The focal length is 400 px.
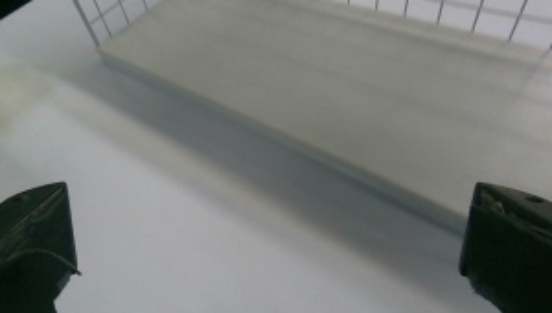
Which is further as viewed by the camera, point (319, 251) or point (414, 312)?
point (319, 251)

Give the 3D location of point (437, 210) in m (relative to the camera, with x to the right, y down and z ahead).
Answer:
(0.087, 0.030, 0.228)

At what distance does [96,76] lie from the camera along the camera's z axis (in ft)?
1.183

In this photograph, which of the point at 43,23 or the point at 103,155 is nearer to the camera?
the point at 103,155

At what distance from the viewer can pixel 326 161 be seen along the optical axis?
0.258 m

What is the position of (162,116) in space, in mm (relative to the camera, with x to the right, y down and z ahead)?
(-91, -32, 315)

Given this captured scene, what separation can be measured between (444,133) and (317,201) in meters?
0.087

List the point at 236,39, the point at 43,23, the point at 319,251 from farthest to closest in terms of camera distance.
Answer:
the point at 43,23 > the point at 236,39 > the point at 319,251

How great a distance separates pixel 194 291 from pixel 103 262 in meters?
0.064

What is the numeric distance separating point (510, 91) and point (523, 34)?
0.083 m

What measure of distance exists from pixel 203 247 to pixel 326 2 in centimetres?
24.3

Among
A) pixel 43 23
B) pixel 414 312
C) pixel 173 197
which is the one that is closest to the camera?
pixel 414 312

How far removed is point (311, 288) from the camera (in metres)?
0.218

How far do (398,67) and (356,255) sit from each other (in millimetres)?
145

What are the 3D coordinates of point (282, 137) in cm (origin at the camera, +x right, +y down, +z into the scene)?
(0.4, -1.3, 27.2)

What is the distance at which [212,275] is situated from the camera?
227mm

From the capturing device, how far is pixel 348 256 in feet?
0.744

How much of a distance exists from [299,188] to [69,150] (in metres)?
0.188

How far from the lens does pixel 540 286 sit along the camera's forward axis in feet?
0.240

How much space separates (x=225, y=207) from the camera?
255 millimetres

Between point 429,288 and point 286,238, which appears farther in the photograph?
point 286,238

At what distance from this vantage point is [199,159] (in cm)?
28.3

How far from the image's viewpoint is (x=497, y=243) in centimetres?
8.1
